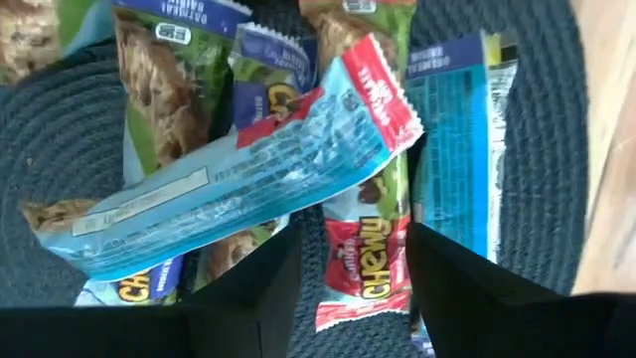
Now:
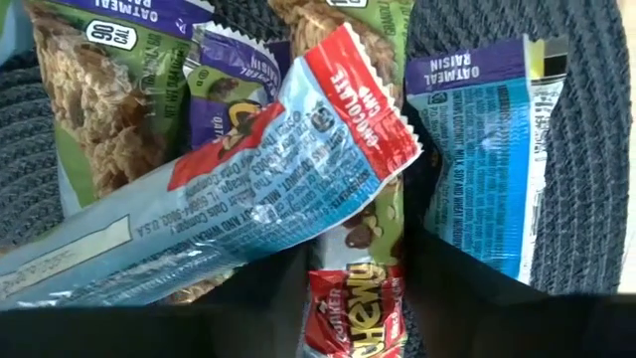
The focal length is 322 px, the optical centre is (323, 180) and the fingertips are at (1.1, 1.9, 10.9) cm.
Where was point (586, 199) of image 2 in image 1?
[555, 168]
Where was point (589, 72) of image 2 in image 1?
[553, 62]
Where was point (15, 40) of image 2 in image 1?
[91, 36]
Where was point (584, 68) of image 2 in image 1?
[549, 59]
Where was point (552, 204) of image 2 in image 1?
[527, 172]
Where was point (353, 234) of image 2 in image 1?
[364, 192]
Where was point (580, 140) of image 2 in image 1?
[548, 118]
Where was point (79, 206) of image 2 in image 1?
[141, 171]
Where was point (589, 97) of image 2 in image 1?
[553, 83]
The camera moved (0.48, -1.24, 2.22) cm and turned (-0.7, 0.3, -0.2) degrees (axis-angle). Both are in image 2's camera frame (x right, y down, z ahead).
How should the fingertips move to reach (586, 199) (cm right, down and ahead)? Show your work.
Match in image 1: (555, 168)
Lens distortion: small
With the camera's turn undone = (555, 168) rotated by (0.7, -0.3, 0.2) degrees = (553, 165)
Parallax in y = 165 − 199 = -34 px
Pixels from centre = 165 − 180 = -15 px
Depth = (focal length × move down − pixels from centre × move ahead) / parallax = (322 × (-1.24) − (-15) × 2.22) / (-34) = (-399.28 − (-33.3)) / (-34) = -365.98 / (-34) = 10.8 cm
Right of the camera ≈ 9.0 cm
Down from the camera ≈ 0.6 cm
Offset = (right, down, depth) − fingertips = (9.0, 0.6, 10.8) − (1.1, 1.9, 10.9) = (7.9, -1.3, -0.1) cm
Between the fingers? no
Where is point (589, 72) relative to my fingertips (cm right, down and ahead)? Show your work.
Match in image 1: (553, 62)
Lens distortion: small
With the camera's turn undone = (553, 62) rotated by (0.7, -0.3, 0.2) degrees = (552, 59)
Parallax in x = 552 − 589 = -37 px
Pixels from centre = 552 − 323 = 229 px
Depth = (focal length × move right − pixels from centre × move ahead) / parallax = (322 × 0.48 − 229 × 2.22) / (-37) = (154.56 − 508.38) / (-37) = -353.82 / (-37) = 9.6 cm
Right of the camera ≈ 8.1 cm
Down from the camera ≈ -3.3 cm
Offset = (right, down, depth) − fingertips = (8.1, -3.3, 9.6) − (1.1, 1.9, 10.9) = (7.0, -5.2, -1.3) cm
Between the fingers? no
